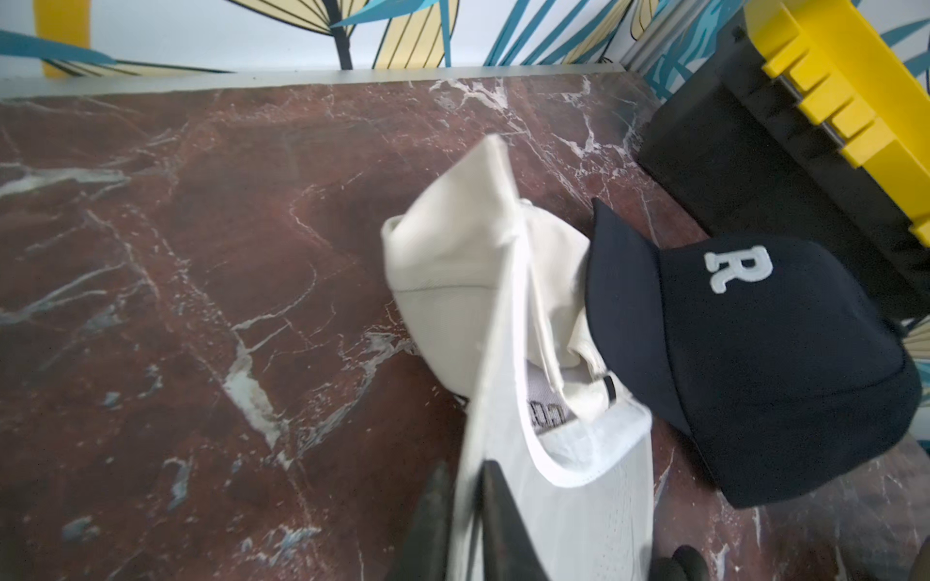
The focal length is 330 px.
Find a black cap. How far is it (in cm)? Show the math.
Position in the image: (741, 331)
Edge pixels: (650, 407), (826, 249)
Size in pixels = sqrt((826 - 650)^2 + (407 - 249)^2) = 237 px
Real size ≈ 14.9 cm
Depth = focal length * real size / size in pixels = 330 * 14.9 / 237 = 20.7 cm
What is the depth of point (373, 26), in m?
0.253
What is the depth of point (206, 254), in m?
0.152
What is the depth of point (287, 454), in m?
0.137
